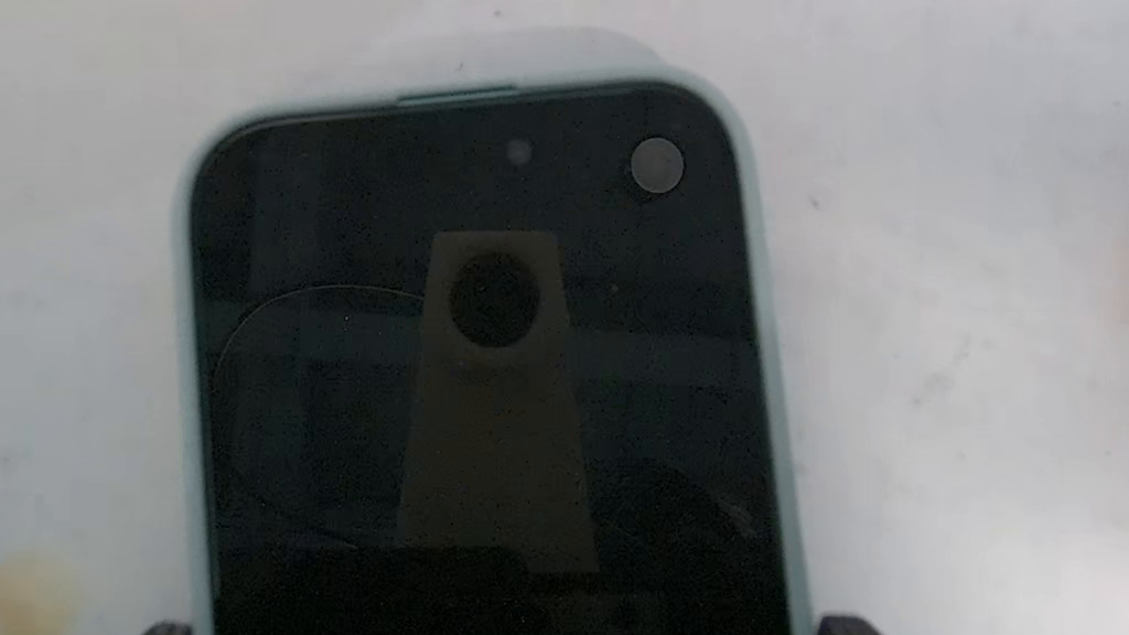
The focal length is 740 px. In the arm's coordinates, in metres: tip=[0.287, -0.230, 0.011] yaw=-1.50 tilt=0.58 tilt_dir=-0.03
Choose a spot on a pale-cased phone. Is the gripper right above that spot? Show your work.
Pale-cased phone: at (492, 421)
Where the gripper would land: (504, 632)
Gap right in the image ≈ -0.002 m
Gap up in the image ≈ 0.026 m
Image right, in the arm's axes = (cos(yaw), sin(yaw)) = (cos(-1.50), sin(-1.50)) = (0.071, -0.997)
Image up, in the arm's axes = (-sin(yaw), cos(yaw)) = (0.997, 0.071)
Move = gap right × image right + gap up × image up = -0.002 × (0.071, -0.997) + 0.026 × (0.997, 0.071) = (0.026, 0.004) m
Goal = tip + move = (0.287, -0.230) + (0.026, 0.004) = (0.313, -0.226) m
Length of the move = √(0.026² + 0.004²) = 0.026 m
Lined up (within 0.02 m)? 0.026 ≥ 0.02, so no
